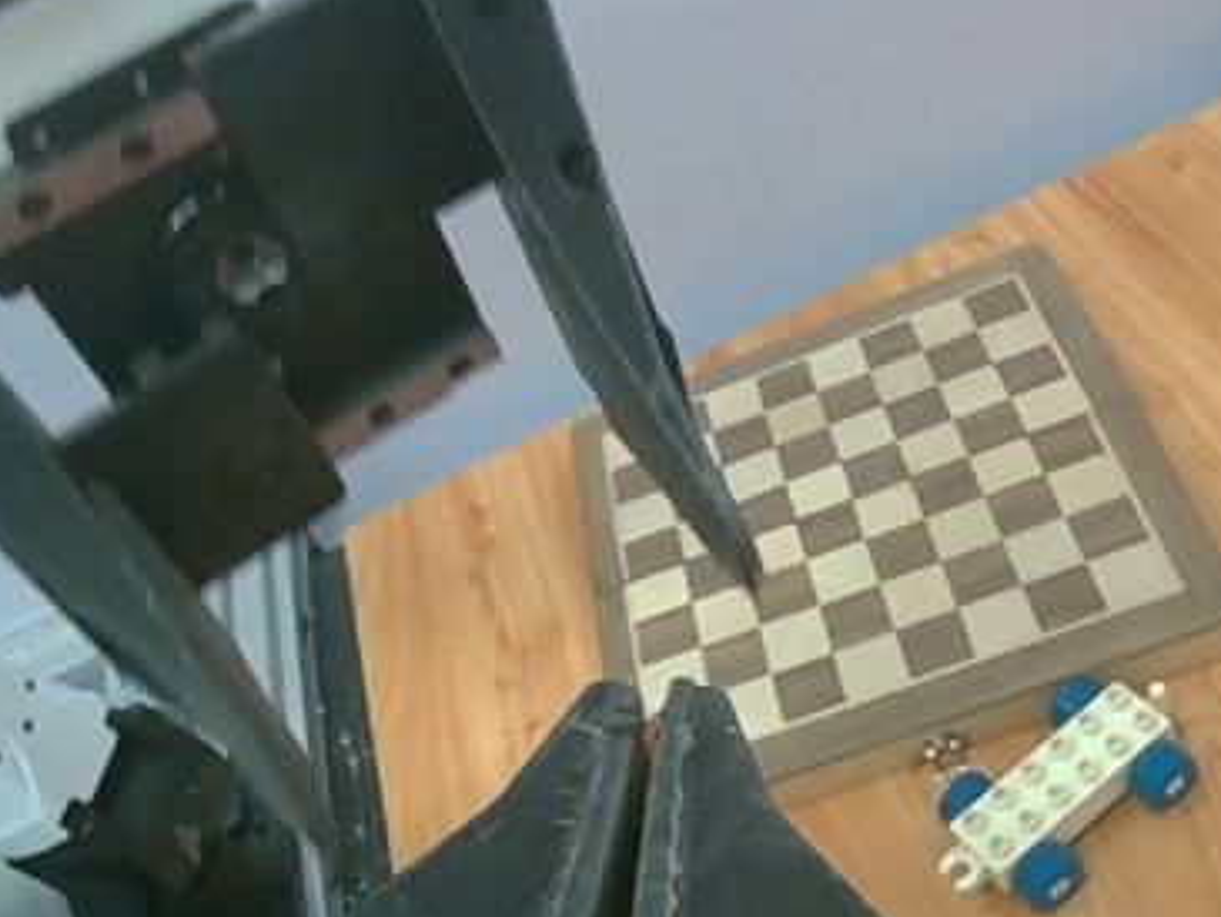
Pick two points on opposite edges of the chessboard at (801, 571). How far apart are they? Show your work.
Real span: about 28.6 cm
Endpoints: (603, 649), (1148, 435)
Span in the image = sqrt((1148 - 603)^2 + (649 - 435)^2) = 586 px
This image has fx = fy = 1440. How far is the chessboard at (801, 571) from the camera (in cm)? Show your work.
Distance from the camera = focal length * real span / span in the image = 1440 * 28.6 / 586 = 70.3 cm
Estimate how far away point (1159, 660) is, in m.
0.622
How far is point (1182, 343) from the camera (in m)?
0.752
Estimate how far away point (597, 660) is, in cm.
75.4
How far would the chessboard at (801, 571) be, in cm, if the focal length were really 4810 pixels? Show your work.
Distance from the camera = focal length * real span / span in the image = 4810 * 28.6 / 586 = 234.8 cm
